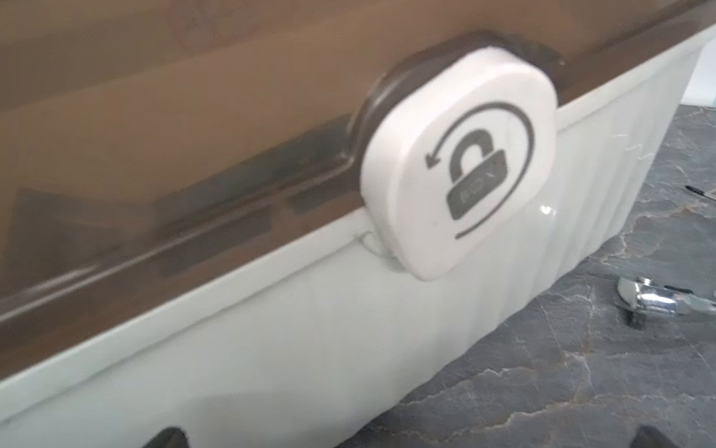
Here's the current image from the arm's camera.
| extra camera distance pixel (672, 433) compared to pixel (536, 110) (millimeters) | 85 |
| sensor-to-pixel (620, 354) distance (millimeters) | 209 |
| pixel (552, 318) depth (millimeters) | 227 |
